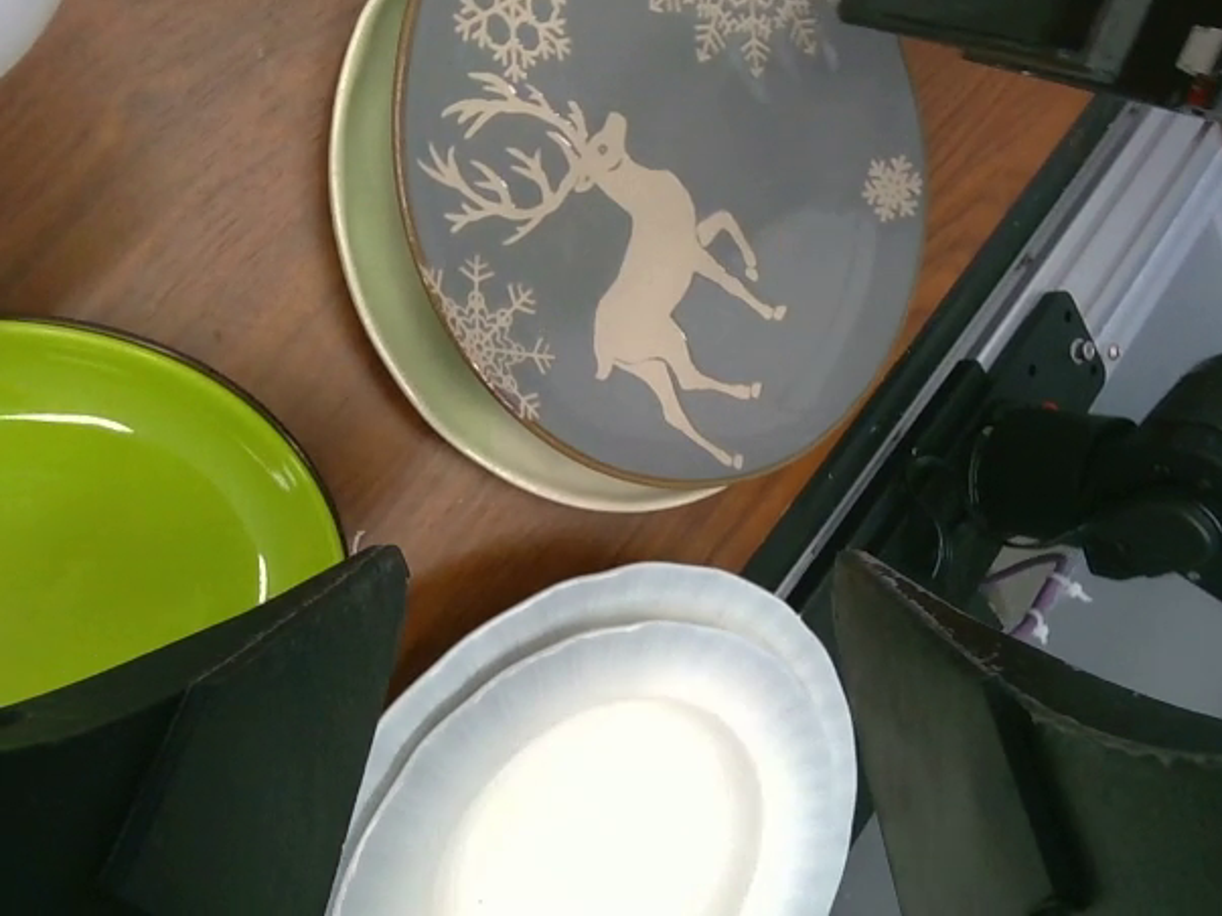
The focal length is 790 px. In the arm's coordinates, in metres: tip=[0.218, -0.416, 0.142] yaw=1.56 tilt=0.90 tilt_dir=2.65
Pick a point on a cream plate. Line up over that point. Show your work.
Cream plate: at (637, 773)
Going straight down, the gripper lands at: (433, 484)
Error right in the image ≈ 0.066 m
Error up in the image ≈ -0.106 m
Image right, in the arm's axes = (cos(yaw), sin(yaw)) = (cos(1.56), sin(1.56)) = (0.011, 1.000)
Image up, in the arm's axes = (-sin(yaw), cos(yaw)) = (-1.000, 0.011)
Move = error right × image right + error up × image up = 0.066 × (0.011, 1.000) + (-0.106) × (-1.000, 0.011) = (0.107, 0.065) m
Goal = tip + move = (0.218, -0.416) + (0.107, 0.065) = (0.325, -0.351) m
Length of the move = √(0.107² + 0.065²) = 0.125 m
Lined up before the move (within 0.02 m)? 0.125 ≥ 0.02, so no
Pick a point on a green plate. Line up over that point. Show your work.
Green plate: at (159, 509)
Going straight down, the gripper lands at: (433, 484)
Error right in the image ≈ -0.076 m
Error up in the image ≈ 0.000 m
Image right, in the arm's axes = (cos(yaw), sin(yaw)) = (cos(1.56), sin(1.56)) = (0.011, 1.000)
Image up, in the arm's axes = (-sin(yaw), cos(yaw)) = (-1.000, 0.011)
Move = error right × image right + error up × image up = -0.076 × (0.011, 1.000) + 0.000 × (-1.000, 0.011) = (-0.001, -0.076) m
Goal = tip + move = (0.218, -0.416) + (-0.001, -0.076) = (0.217, -0.492) m
Length of the move = √((-0.001)² + (-0.076)²) = 0.076 m
Lined up before the move (within 0.02 m)? 0.076 ≥ 0.02, so no
